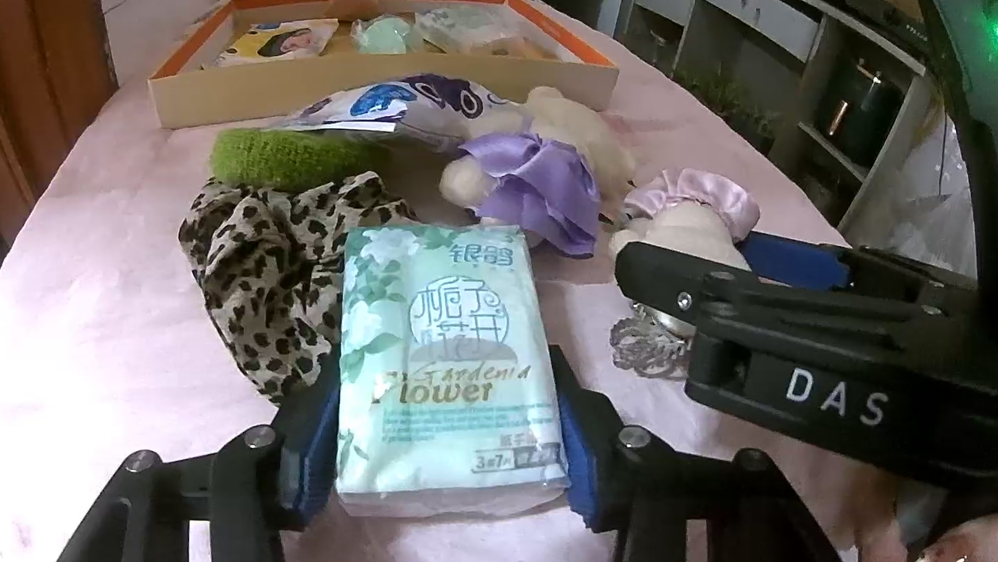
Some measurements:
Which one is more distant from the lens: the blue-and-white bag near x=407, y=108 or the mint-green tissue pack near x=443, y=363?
blue-and-white bag
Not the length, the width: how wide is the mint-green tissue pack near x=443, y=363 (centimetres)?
4.9
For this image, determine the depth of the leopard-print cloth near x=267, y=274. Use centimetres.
11.5
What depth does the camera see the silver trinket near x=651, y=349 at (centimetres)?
12.6
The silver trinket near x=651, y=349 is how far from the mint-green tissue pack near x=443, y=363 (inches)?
3.0
